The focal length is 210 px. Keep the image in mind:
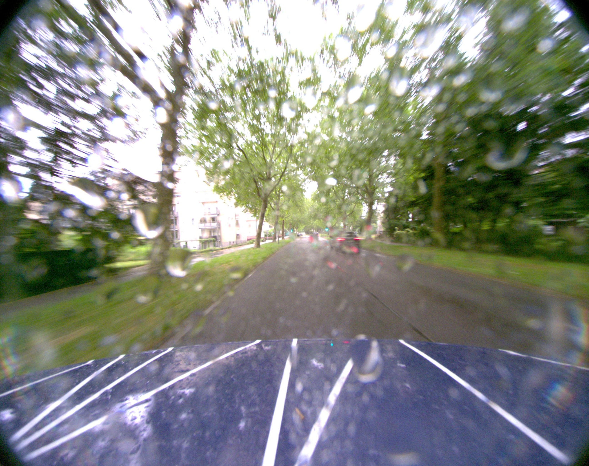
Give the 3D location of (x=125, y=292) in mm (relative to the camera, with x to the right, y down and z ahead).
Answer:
(-4864, 1616, 5897)

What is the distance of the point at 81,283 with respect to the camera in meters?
10.2

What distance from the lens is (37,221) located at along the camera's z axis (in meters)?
11.5

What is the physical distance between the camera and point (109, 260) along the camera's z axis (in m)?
11.8

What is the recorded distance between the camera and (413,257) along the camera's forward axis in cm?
1061

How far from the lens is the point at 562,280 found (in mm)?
5154

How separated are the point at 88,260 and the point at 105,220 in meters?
2.32

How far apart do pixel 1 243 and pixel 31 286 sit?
2599mm

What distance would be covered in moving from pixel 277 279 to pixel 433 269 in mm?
6258

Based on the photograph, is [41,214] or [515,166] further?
[515,166]

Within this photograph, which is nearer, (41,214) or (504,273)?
(504,273)

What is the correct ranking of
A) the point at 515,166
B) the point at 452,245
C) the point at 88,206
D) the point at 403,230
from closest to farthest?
the point at 88,206
the point at 515,166
the point at 452,245
the point at 403,230

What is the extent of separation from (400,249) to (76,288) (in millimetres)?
18496

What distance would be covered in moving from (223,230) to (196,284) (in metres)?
37.7

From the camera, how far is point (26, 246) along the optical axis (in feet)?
33.4

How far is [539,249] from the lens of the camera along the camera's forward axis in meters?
12.4

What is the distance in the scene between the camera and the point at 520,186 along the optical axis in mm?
14496

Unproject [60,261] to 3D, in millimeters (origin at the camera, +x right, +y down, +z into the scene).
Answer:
(-10617, 1174, 9322)

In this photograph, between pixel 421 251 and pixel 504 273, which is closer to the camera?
pixel 504 273

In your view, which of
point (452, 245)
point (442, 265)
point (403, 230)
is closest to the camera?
point (442, 265)

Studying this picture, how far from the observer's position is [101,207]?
1085 cm

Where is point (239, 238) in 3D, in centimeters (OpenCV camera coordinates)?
(-1384, 84, 5067)

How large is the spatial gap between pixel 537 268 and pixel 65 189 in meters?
21.7
